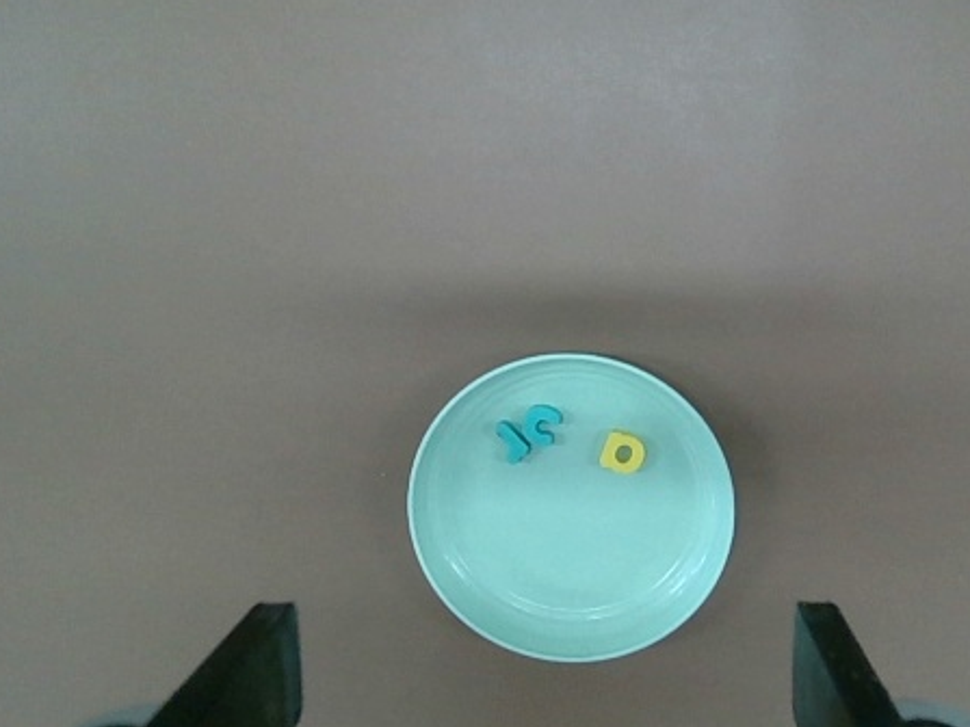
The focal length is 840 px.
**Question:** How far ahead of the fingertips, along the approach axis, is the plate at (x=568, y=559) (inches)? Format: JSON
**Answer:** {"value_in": 14.1}

